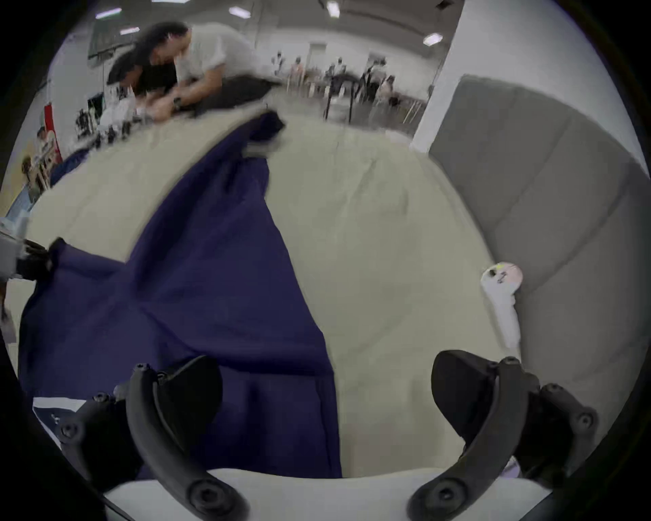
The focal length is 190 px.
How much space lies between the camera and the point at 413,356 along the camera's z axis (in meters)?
0.15

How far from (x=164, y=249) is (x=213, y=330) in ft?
0.34

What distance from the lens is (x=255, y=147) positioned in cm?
27.4

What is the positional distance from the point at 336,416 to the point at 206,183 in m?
0.28

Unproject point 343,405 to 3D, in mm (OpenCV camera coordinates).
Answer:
(13, 107, 118)

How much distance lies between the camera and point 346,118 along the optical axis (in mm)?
1961

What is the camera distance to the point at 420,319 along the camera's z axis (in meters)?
0.17

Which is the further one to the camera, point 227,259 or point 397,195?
point 397,195

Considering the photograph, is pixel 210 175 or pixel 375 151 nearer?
pixel 210 175

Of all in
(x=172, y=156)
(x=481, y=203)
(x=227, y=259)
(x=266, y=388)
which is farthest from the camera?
(x=481, y=203)

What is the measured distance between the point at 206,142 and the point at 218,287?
0.962ft

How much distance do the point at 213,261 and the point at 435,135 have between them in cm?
79.4

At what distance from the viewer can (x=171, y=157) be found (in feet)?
0.75

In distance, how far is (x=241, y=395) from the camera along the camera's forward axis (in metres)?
0.11

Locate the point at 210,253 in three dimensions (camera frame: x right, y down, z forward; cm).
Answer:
(-10.9, -0.7, 16.1)

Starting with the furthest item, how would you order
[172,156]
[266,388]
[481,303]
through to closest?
1. [172,156]
2. [481,303]
3. [266,388]

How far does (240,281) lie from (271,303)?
34 mm

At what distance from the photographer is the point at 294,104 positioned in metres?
2.08

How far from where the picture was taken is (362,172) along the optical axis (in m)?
0.29

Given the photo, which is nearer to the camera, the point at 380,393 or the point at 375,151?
the point at 380,393

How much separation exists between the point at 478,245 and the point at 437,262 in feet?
0.44

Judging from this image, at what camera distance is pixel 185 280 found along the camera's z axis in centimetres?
14.2

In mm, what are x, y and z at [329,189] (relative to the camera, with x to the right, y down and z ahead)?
(5, -94, 243)
